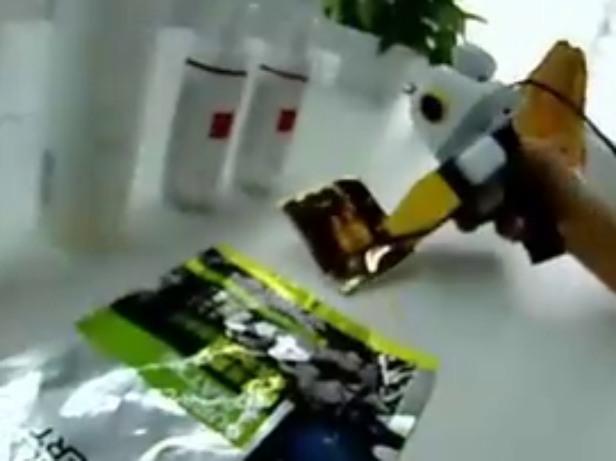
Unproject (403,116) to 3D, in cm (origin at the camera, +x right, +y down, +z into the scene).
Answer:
(18.7, -22.1, 90.7)

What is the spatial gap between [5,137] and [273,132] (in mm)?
189

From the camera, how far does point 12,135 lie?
11.55 inches

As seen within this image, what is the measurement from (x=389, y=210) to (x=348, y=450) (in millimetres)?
258

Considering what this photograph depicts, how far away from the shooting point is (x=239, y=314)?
202 mm

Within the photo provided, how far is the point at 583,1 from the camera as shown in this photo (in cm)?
192.6

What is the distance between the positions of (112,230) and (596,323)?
0.363 m

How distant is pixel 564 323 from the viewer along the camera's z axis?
317 millimetres

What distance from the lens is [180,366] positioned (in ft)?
0.532

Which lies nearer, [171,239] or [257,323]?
[257,323]

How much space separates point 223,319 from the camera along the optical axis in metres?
0.195

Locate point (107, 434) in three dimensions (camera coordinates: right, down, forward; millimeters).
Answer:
(-59, 61, 126)

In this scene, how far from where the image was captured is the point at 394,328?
23.4cm

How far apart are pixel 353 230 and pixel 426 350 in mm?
74

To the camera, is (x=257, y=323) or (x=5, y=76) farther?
(x=5, y=76)

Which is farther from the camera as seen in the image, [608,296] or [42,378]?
[608,296]

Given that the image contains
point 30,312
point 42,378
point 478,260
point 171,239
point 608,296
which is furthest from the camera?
point 608,296

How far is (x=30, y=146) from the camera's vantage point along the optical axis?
28.7cm

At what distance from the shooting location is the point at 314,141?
502mm

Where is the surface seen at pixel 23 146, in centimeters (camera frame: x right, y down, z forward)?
(-19.0, -6.2, 28.4)

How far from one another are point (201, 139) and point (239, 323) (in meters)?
0.112

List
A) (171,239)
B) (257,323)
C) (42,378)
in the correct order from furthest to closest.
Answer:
(171,239) > (257,323) > (42,378)

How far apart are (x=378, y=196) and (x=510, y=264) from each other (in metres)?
0.127
